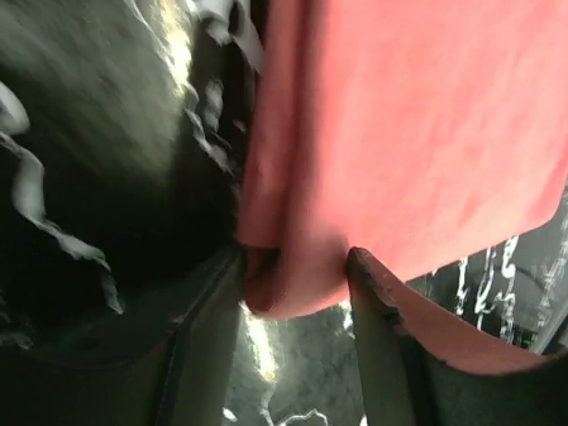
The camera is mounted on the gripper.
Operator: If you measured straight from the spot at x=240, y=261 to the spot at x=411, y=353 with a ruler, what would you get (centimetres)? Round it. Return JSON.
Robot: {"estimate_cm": 8}
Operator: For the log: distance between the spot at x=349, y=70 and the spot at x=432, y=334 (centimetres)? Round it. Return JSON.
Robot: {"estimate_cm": 8}
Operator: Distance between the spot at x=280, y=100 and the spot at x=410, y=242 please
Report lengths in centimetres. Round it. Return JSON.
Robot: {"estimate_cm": 9}
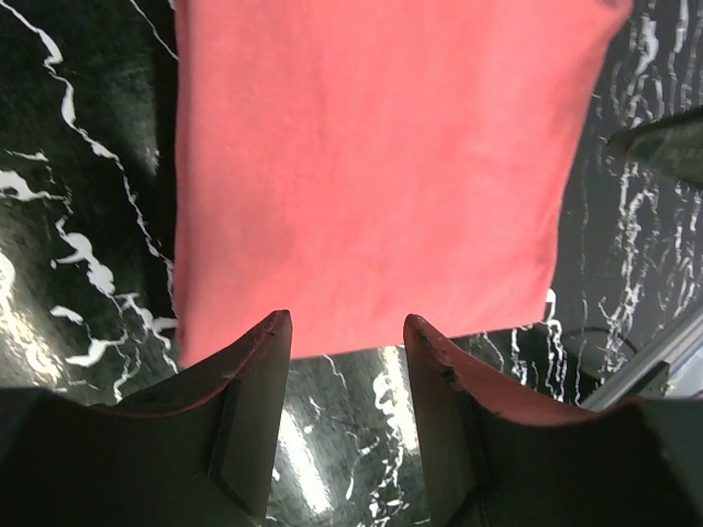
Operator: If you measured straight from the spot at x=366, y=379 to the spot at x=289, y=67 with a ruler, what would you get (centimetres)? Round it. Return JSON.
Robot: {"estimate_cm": 19}
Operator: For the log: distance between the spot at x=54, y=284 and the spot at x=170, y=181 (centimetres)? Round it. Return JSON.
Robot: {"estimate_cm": 6}
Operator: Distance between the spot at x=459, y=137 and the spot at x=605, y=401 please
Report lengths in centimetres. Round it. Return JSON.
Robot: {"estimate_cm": 43}
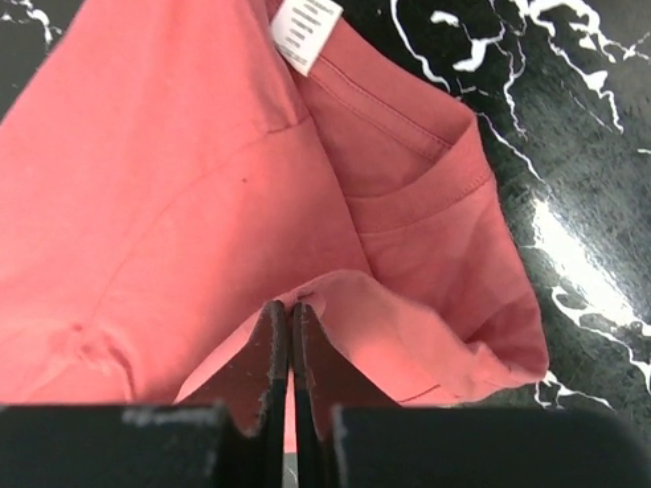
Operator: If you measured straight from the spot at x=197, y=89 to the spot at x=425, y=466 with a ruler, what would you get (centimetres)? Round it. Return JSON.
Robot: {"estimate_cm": 25}
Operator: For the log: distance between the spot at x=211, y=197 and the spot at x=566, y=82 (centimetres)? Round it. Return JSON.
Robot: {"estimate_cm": 18}
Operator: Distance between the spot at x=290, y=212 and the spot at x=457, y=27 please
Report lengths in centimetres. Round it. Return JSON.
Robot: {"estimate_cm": 11}
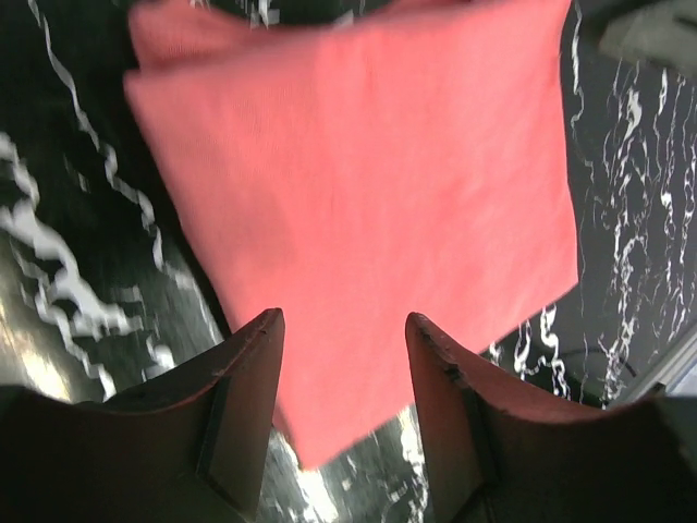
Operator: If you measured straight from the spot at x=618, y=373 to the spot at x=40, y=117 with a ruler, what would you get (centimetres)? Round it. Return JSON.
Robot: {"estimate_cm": 60}
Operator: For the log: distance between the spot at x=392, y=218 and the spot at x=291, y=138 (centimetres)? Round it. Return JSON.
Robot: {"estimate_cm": 7}
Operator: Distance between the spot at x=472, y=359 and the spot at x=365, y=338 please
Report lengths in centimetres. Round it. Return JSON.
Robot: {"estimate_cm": 14}
